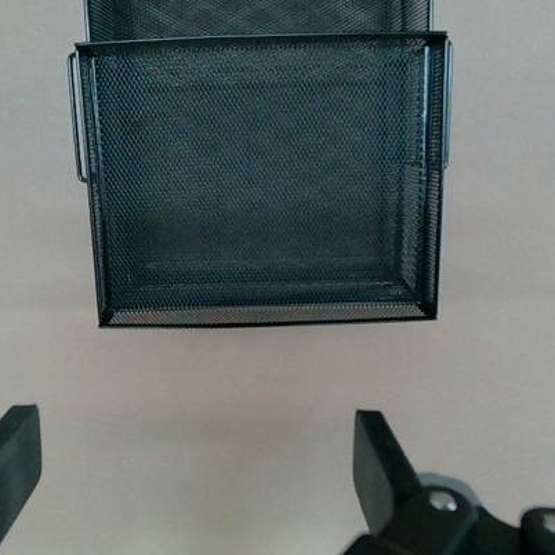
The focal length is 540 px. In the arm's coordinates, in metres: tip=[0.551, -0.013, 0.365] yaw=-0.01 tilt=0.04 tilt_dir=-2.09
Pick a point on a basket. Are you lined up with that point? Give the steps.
Basket: pixel (258, 98)
Where the gripper would land: (229, 231)
Error right in the picture: about 0.030 m
Error up in the picture: about 0.125 m
Picture right, in the arm's axes = (cos(yaw), sin(yaw)) = (cos(-0.01), sin(-0.01)) = (1.000, -0.010)
Picture up, in the arm's axes = (-sin(yaw), cos(yaw)) = (0.010, 1.000)
Move = error right * picture right + error up * picture up = 0.030 * (1.000, -0.010) + 0.125 * (0.010, 1.000) = (0.031, 0.125) m
Goal = tip + move = (0.551, -0.013) + (0.031, 0.125) = (0.582, 0.112) m
Length of the move = sqrt(0.031^2 + 0.125^2) = 0.129 m
Lined up (within 0.02 m)? 0.129 >= 0.02, so no
